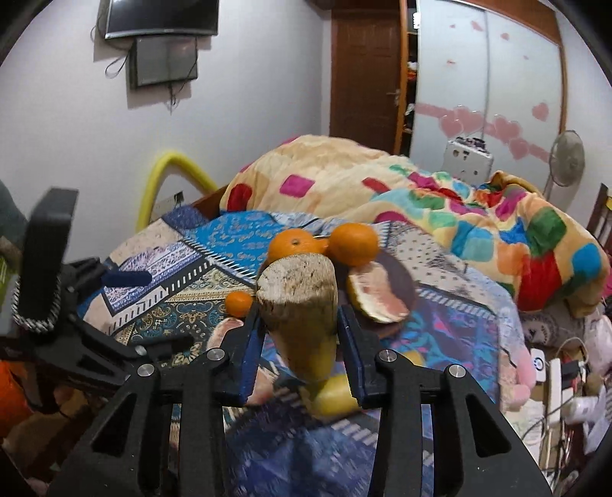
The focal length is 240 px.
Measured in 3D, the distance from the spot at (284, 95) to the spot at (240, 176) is 1543 millimetres.
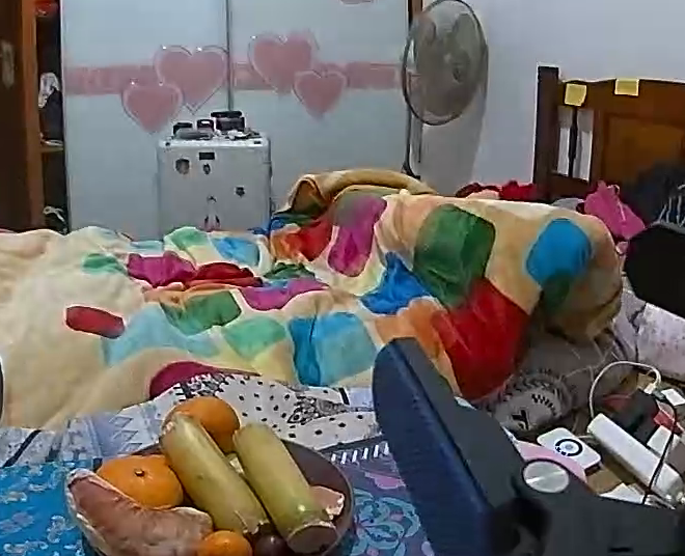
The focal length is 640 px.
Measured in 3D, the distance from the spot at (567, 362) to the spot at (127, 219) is 1739 millimetres.
